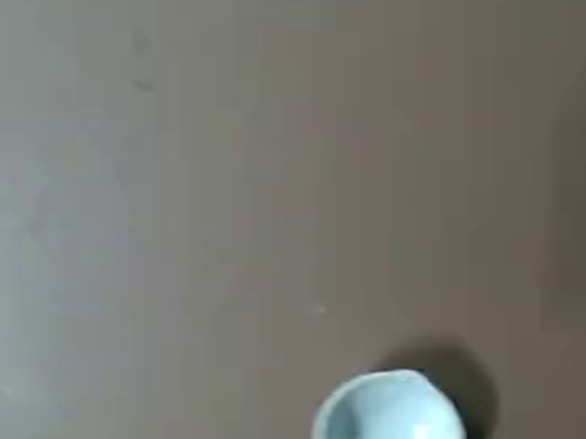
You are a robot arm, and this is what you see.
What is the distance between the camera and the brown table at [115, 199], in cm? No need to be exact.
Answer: 31
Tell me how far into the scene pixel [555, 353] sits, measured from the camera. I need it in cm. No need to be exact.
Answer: 29
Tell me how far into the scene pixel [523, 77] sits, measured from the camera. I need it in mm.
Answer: 278
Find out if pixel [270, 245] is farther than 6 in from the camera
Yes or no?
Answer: yes
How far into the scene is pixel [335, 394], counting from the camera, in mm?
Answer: 289
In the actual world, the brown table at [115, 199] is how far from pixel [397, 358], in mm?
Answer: 155
